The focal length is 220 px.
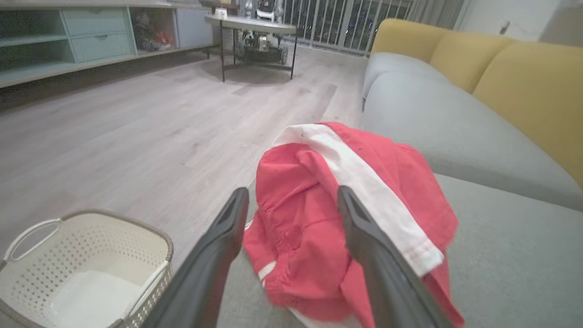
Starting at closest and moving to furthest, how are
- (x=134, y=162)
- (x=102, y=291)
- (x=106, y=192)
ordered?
(x=102, y=291) → (x=106, y=192) → (x=134, y=162)

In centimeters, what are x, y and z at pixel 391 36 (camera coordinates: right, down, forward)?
(99.7, -118.7, 215.3)

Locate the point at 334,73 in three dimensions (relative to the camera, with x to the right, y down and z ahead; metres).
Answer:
(0.494, -0.937, 2.477)

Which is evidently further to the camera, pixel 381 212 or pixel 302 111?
pixel 302 111

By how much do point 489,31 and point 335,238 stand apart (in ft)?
8.14

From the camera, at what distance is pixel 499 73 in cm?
108.0

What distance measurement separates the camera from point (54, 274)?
477 millimetres

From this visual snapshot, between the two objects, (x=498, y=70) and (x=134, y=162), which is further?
(x=498, y=70)

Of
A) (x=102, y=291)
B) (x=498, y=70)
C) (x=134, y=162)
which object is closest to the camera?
(x=102, y=291)

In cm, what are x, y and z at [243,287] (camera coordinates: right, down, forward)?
(-4.7, 13.4, 22.8)

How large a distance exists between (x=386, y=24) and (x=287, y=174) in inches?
98.69

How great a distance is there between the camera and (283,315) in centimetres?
20.6

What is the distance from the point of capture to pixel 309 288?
0.571ft

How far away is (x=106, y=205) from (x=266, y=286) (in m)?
0.77

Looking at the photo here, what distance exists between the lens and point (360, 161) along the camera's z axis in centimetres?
20.4

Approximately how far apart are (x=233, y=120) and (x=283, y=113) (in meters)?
0.33

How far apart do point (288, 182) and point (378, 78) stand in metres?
1.32

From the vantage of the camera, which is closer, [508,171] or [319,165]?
[319,165]

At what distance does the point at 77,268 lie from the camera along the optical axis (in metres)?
0.52

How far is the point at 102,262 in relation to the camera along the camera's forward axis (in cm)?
55.4

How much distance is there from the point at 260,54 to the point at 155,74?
1075mm

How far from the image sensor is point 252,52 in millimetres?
2372

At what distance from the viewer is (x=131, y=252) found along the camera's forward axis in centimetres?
55.8
